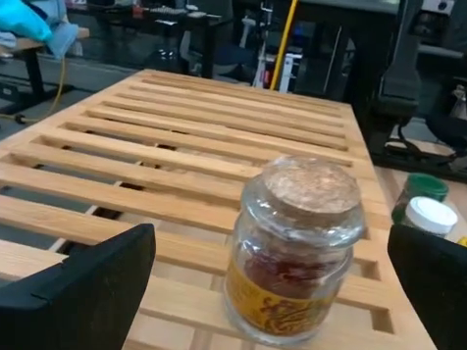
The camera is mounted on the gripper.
**Question:** How wide should I open the fingers to get around the cork stopper?
**Answer:** 2.9 centimetres

**Question:** Which is more close to camera, the tan-lidded jar near column 298, row 226 or the green-lidded jar near column 423, row 185?
[A] the green-lidded jar
[B] the tan-lidded jar
**Answer:** B

**Question:** What's the range from the camera to the lid near column 432, row 215?
[A] 46.9 centimetres
[B] 70.4 centimetres
[C] 31.2 centimetres
**Answer:** C

**Question:** For this image, determine the depth of the cork stopper.
[A] 20.8 centimetres
[B] 9.5 centimetres
**Answer:** B

